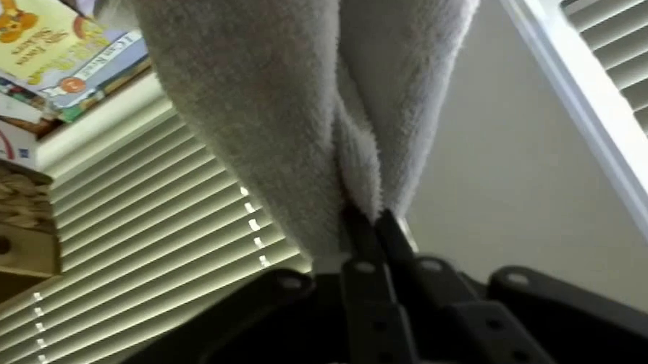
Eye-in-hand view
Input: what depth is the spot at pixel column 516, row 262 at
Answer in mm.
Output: 417 mm.
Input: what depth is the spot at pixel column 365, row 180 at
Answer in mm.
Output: 145 mm.
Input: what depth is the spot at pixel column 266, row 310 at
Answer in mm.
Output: 109 mm.
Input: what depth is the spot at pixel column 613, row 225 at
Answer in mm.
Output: 398 mm.
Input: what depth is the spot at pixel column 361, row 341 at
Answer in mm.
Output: 94 mm.
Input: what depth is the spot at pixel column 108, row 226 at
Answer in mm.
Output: 615 mm.
